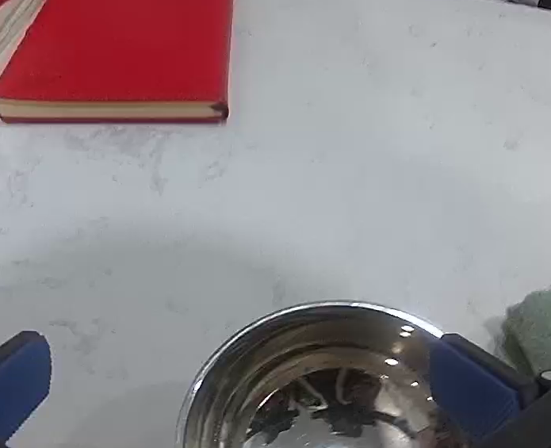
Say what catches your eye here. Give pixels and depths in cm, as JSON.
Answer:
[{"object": "shiny stainless-steel bowl", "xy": [319, 411], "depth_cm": 23.0}, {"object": "white marble-patterned table", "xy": [386, 149], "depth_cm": 41.3}, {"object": "red hardcover notebook", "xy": [120, 38], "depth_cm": 45.4}]

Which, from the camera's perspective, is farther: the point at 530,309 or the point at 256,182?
the point at 256,182

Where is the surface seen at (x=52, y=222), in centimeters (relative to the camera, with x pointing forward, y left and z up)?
(35.4, 14.0, 0.0)

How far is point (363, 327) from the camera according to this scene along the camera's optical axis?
0.788 feet

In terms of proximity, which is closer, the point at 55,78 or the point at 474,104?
the point at 55,78

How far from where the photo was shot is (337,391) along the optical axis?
0.234 metres

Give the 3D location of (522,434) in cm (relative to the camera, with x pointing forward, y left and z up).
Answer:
(8.0, -3.7, -3.2)

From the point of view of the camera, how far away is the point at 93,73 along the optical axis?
1.375ft

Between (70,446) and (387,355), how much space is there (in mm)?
156

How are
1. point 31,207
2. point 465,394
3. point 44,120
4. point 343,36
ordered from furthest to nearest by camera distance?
point 343,36 > point 44,120 > point 31,207 > point 465,394

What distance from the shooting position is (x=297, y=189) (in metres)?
0.383

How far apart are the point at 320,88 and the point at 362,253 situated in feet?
0.538

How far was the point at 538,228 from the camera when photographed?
37.1 centimetres

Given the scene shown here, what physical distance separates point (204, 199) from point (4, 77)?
189 mm

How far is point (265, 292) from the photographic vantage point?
33.0 cm

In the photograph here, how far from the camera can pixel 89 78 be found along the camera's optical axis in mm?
415

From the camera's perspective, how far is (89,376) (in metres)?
0.288

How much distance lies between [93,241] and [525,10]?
1.685ft
